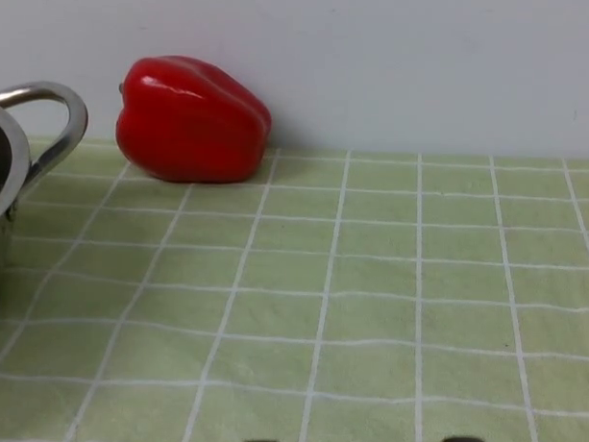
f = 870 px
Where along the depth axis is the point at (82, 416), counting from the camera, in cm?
30.1 centimeters
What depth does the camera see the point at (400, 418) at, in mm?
299 millimeters
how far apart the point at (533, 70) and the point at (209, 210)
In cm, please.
20.0 centimeters
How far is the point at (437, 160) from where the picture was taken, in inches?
19.8 inches
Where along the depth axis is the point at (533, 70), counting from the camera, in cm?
49.3 centimeters
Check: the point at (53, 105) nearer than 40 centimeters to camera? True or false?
False
